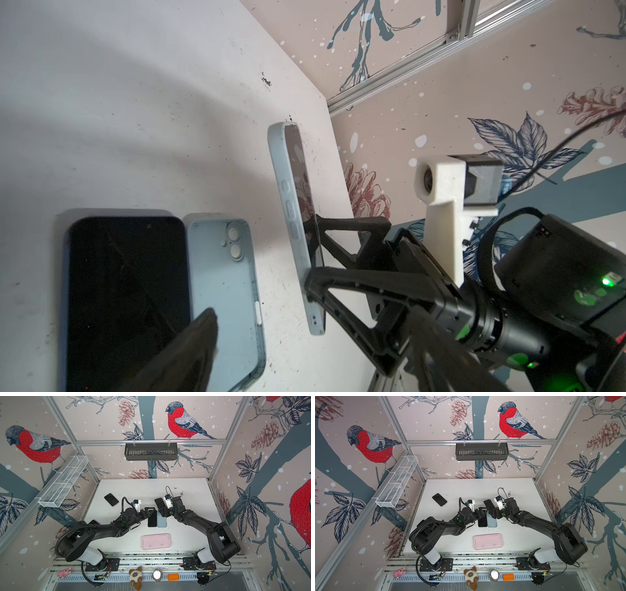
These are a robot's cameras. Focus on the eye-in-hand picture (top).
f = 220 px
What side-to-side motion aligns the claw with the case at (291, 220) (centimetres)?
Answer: left 1.1 cm
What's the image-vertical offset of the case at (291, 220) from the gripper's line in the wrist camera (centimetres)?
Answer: up 0.9 cm
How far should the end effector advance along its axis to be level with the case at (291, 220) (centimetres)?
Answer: 5.7 cm
